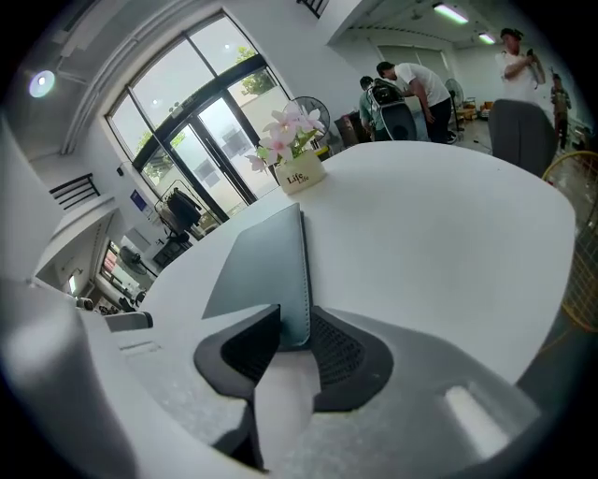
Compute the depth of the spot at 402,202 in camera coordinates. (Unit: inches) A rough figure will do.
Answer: Estimated at 6 in.
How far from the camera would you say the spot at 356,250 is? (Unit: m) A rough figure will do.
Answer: I'd say 0.13 m.
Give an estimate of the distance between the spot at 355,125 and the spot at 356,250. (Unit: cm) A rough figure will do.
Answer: Best guess: 236 cm.
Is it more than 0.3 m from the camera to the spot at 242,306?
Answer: No.
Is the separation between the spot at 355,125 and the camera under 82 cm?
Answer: No.
